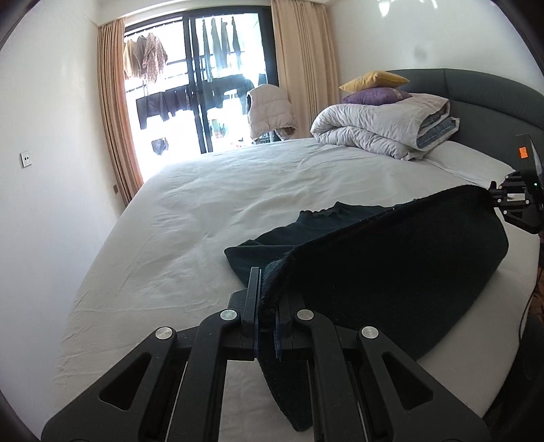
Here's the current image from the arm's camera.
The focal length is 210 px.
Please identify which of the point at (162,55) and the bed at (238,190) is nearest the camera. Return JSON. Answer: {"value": "bed at (238,190)"}
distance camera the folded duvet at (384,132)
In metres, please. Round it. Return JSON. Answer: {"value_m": 1.04}
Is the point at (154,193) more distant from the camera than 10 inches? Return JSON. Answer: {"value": true}
